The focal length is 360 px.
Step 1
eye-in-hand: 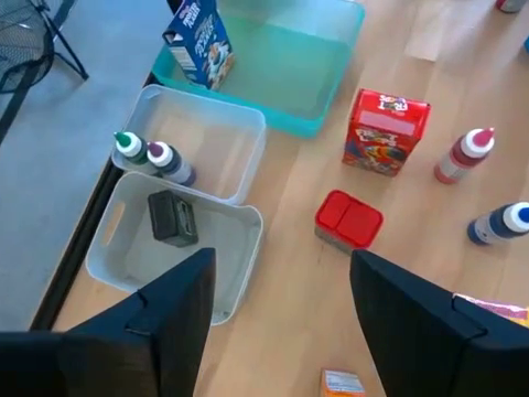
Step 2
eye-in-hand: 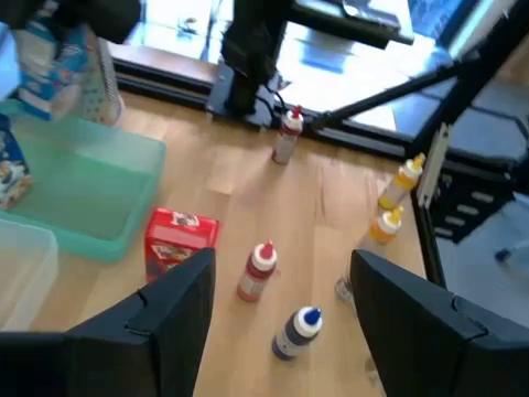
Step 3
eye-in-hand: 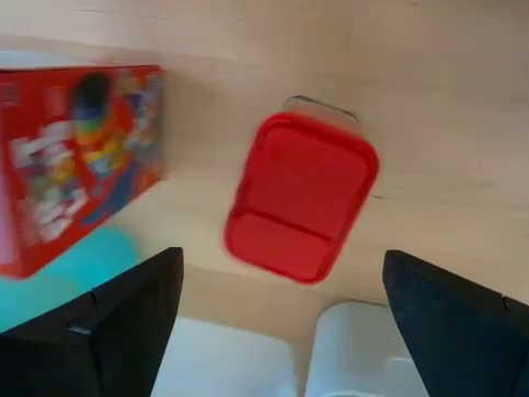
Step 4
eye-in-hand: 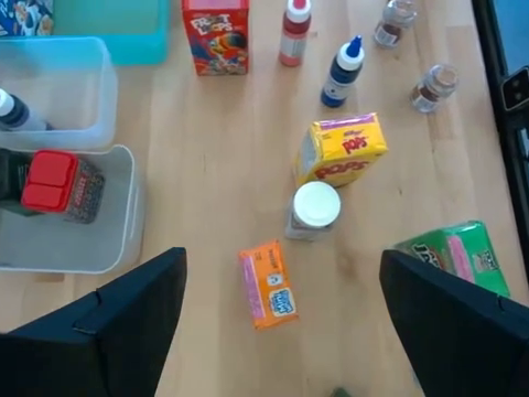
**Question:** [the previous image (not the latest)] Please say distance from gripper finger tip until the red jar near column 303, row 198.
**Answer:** That's about 3.5 centimeters.

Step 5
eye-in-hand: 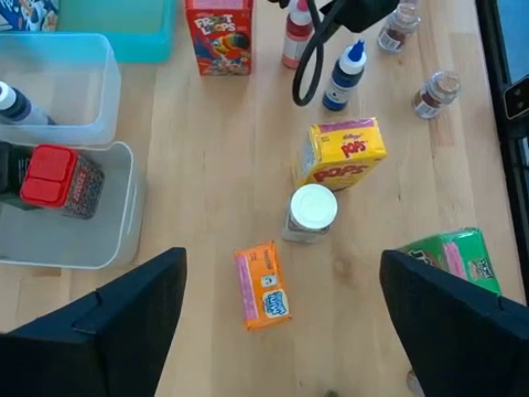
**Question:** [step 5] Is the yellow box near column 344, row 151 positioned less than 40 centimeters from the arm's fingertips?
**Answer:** Yes

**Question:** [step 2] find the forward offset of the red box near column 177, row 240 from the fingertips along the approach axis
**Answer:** 23.8 centimeters in the pointing direction.

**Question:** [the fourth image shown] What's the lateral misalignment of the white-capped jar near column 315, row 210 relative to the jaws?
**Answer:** Roughly 5.3 centimeters to the right for the white-capped jar near column 315, row 210.

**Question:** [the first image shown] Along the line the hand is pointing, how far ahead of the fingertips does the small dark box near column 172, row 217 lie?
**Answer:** Approximately 29.4 centimeters.

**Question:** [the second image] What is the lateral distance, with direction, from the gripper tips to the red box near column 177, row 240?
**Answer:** Roughly 8.5 centimeters to the left.

